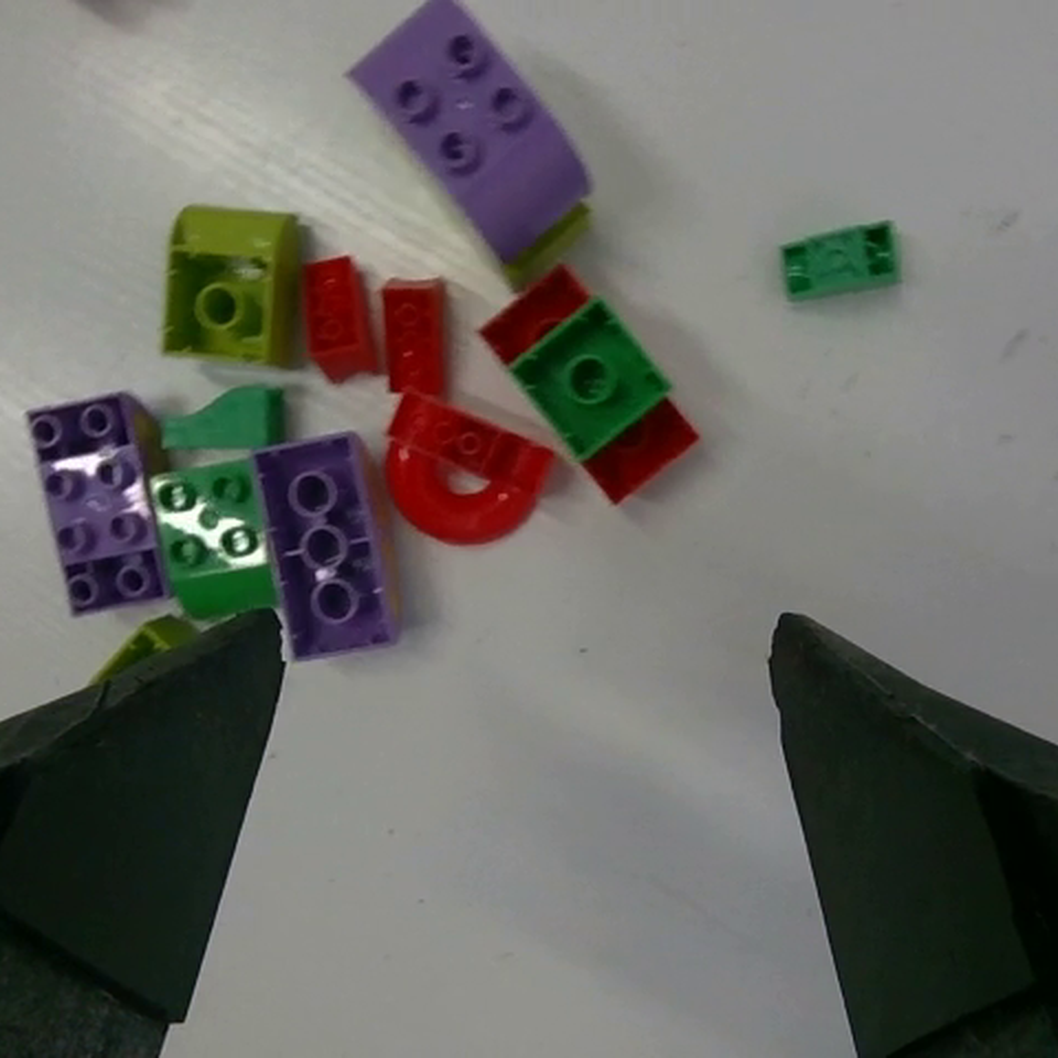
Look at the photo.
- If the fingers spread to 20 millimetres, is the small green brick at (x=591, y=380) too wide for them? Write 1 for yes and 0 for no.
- 1
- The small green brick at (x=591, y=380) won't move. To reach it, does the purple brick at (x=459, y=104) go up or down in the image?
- Down
